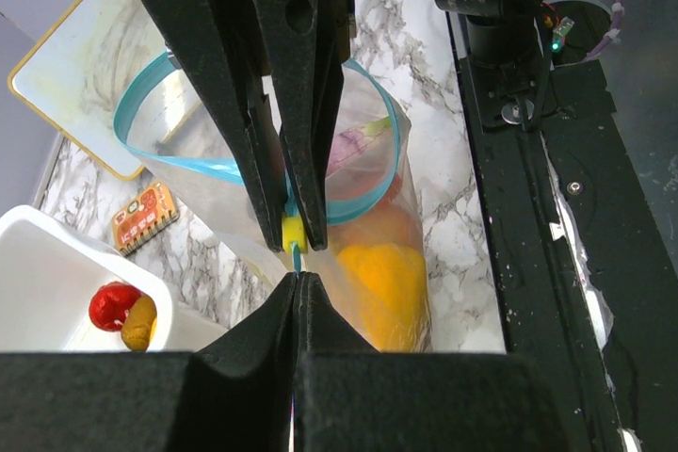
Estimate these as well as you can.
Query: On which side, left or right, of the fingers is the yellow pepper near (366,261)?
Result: right
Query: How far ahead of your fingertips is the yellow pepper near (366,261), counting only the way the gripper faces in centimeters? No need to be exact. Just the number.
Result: 4
